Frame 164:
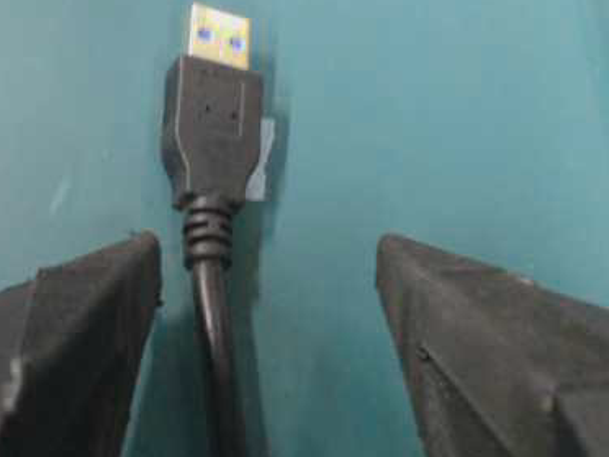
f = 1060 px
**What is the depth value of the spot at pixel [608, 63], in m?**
0.190

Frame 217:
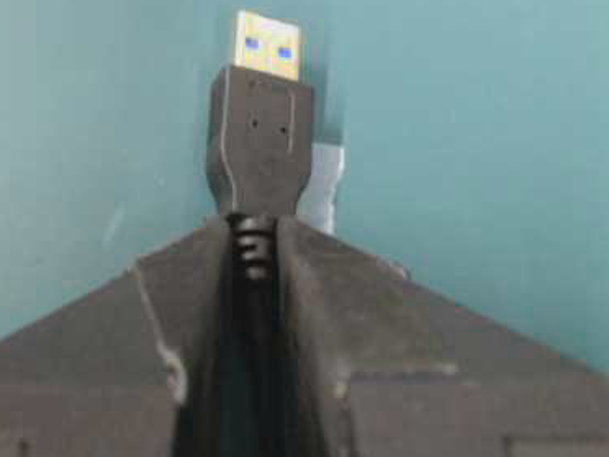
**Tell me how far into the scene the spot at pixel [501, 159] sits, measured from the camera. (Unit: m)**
0.157

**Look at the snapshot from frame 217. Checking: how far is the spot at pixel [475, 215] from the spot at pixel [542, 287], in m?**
0.014

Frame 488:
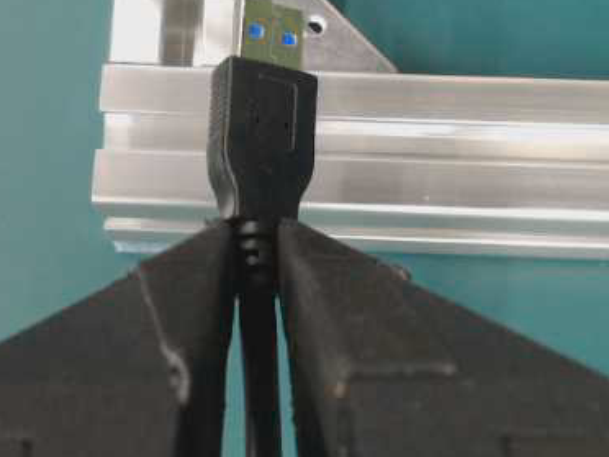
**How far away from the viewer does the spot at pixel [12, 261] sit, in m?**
0.228

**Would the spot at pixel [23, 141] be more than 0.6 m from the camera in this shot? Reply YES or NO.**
NO

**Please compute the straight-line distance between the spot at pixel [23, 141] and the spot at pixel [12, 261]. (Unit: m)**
0.028

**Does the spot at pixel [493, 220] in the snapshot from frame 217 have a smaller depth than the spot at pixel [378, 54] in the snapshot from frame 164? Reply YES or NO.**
YES

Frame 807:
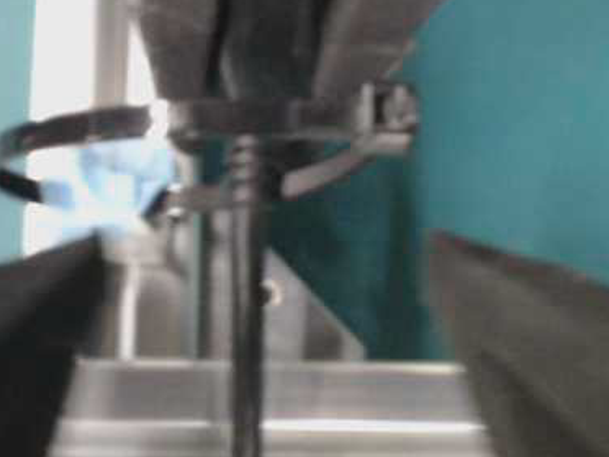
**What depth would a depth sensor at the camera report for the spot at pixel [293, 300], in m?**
0.181

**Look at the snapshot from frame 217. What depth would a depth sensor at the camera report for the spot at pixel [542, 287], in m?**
0.149

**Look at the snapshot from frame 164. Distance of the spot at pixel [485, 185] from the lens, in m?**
0.173

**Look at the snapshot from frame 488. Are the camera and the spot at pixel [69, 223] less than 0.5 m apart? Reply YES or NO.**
YES

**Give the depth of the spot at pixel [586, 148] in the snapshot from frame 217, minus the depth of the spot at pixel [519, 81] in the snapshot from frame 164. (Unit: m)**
-0.026

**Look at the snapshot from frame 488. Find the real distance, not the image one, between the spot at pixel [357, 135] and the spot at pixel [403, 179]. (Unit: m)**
0.013

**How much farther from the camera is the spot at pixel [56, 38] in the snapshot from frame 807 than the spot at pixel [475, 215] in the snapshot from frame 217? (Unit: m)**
0.032

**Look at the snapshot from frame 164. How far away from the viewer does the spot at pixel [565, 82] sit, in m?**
0.187

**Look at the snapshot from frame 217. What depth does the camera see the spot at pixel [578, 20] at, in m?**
0.170

